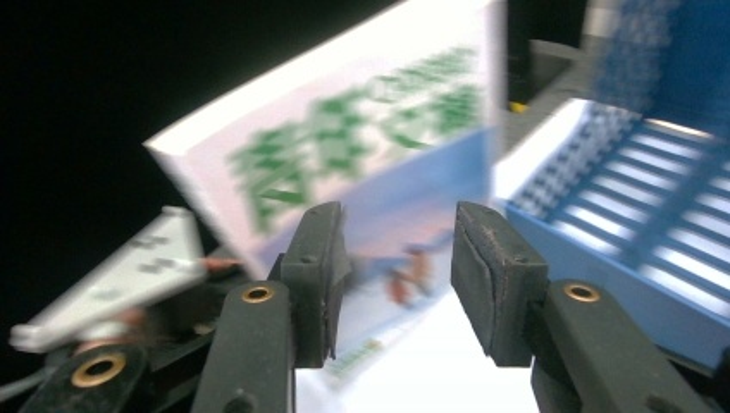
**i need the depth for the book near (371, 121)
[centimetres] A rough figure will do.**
20

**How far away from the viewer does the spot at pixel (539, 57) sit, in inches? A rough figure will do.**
61

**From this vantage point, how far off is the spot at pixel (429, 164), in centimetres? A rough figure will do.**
24

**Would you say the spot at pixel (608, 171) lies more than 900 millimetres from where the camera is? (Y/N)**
N.

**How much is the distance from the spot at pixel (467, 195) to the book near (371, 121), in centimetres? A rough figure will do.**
11

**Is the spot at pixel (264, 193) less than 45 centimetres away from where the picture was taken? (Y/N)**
Y.

